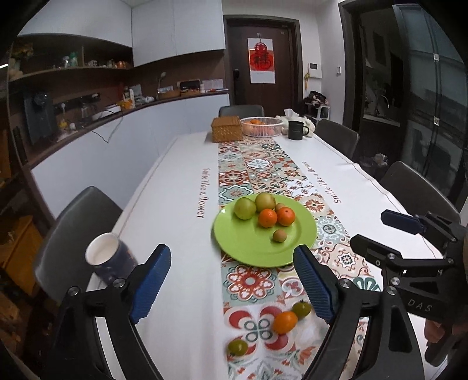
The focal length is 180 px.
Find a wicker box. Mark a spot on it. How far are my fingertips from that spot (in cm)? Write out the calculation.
Where the fingertips would meet: pixel (231, 245), depth ≈ 13.1 cm
Wicker box: pixel (226, 128), depth ≈ 85.2 cm
Forward = object depth - fingertip depth = 85.2 - 13.1 = 72.1 cm
Right of the fingertips ≈ -2.6 cm
Down from the fingertips ≈ -38.4 cm
Distance = sqrt(forward^2 + right^2 + down^2) = sqrt(72.1^2 + (-2.6)^2 + (-38.4)^2) = 81.7 cm
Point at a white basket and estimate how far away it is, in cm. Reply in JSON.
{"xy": [272, 126], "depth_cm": 87.0}
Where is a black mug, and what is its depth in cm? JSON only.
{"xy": [296, 127], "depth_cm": 84.3}
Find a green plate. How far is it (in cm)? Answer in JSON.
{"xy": [244, 240], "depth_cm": 35.2}
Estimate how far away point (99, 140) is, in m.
0.88
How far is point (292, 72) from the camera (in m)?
1.86
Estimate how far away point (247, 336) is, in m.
0.20
